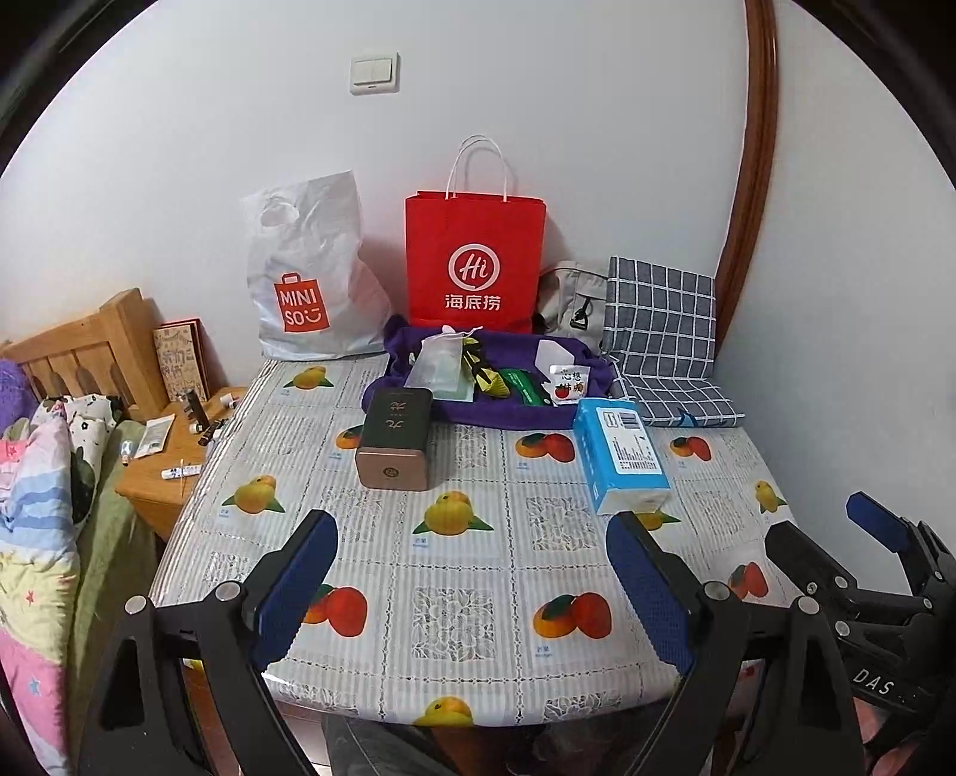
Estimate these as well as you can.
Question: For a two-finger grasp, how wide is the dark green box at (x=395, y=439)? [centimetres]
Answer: 7.7 centimetres.

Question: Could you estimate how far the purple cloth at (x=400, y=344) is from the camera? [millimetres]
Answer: 614 millimetres.

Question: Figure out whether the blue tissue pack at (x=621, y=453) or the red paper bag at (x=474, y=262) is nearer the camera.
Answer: The blue tissue pack.

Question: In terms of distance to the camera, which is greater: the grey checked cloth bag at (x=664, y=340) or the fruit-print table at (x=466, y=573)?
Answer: The grey checked cloth bag.

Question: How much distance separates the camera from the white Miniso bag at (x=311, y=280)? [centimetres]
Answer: 48.7 centimetres.

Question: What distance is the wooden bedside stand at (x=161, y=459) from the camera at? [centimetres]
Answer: 61.1 centimetres.

